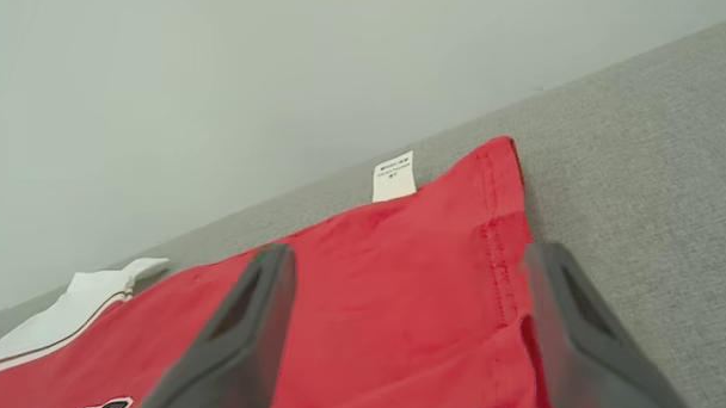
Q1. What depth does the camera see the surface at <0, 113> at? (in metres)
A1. 0.599 metres

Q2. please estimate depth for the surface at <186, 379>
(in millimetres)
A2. 80 millimetres

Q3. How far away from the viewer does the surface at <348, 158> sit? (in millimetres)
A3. 577 millimetres

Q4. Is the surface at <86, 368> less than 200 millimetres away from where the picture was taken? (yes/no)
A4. No

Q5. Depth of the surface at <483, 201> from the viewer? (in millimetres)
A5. 261 millimetres

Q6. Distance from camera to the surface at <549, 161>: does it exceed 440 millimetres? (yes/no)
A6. No

